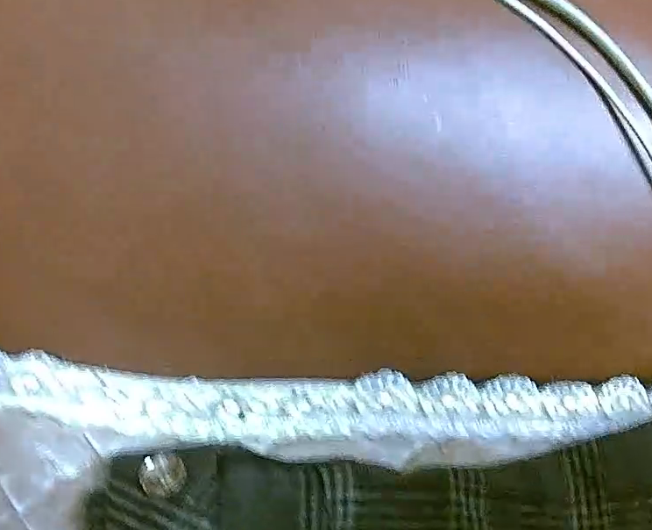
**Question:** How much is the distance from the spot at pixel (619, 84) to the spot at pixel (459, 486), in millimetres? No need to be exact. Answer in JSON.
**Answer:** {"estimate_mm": 187}

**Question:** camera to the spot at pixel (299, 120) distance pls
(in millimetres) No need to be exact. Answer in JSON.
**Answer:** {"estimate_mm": 253}

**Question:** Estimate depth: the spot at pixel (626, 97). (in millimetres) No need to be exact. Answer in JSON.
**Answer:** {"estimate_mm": 264}

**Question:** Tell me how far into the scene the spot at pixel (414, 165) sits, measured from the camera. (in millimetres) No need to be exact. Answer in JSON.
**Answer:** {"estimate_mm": 258}

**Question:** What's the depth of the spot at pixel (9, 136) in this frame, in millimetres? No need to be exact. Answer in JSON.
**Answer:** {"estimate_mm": 241}

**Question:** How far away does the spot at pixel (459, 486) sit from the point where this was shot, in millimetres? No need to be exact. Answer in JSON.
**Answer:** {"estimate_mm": 224}

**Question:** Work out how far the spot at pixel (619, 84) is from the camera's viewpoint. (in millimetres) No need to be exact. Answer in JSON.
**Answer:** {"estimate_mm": 263}

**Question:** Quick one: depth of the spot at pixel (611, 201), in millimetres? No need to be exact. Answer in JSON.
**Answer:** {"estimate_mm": 267}

